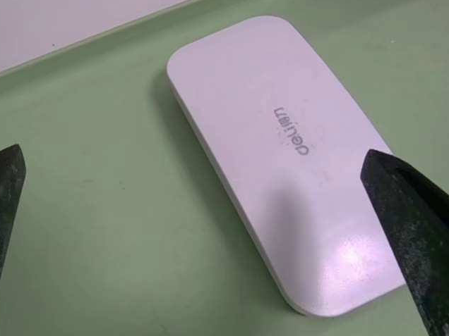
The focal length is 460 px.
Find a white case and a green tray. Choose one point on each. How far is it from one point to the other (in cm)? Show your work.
White case: pixel (282, 125), depth ≈ 17.6 cm
Green tray: pixel (145, 328), depth ≈ 18.3 cm
Gap across the image ≈ 9.7 cm
Depth gap = 18.3 − 17.6 = 0.7 cm
Distance = √(gap across the image² + depth gap²) = √(9.7² + 0.7²) = 9.7 cm
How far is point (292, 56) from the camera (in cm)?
19.3
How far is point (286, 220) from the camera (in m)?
0.163
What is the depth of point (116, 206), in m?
0.206
